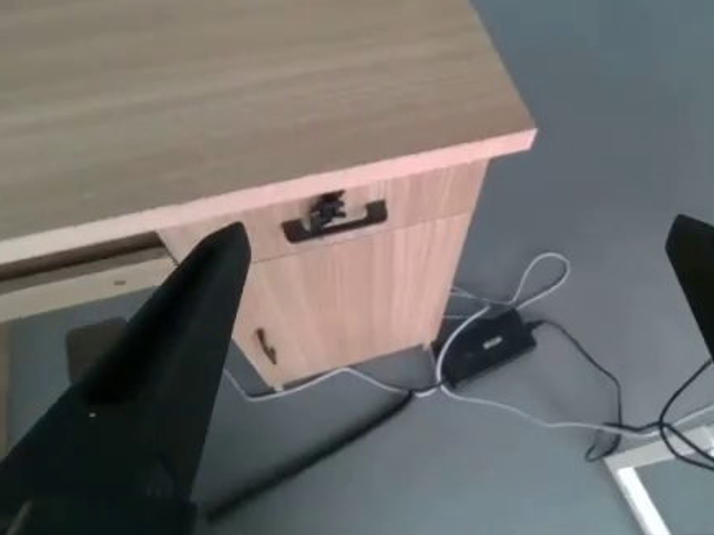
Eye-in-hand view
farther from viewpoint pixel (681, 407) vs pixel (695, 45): Pixel (695, 45).
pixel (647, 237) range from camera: 122.2 centimetres.
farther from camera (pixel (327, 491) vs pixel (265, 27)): Pixel (327, 491).
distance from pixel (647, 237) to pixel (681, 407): 40.5 centimetres.
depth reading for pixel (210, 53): 52.8 centimetres.
